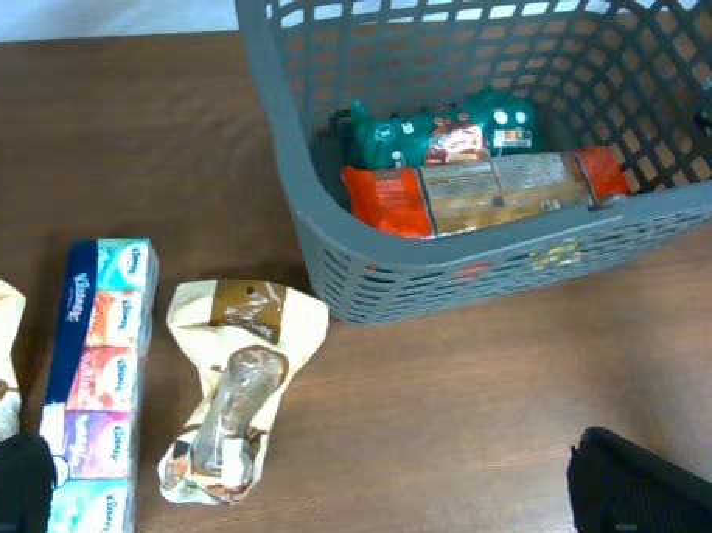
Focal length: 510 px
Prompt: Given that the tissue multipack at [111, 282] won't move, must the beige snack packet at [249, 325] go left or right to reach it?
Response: left

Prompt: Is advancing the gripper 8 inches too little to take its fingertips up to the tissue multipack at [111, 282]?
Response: Yes

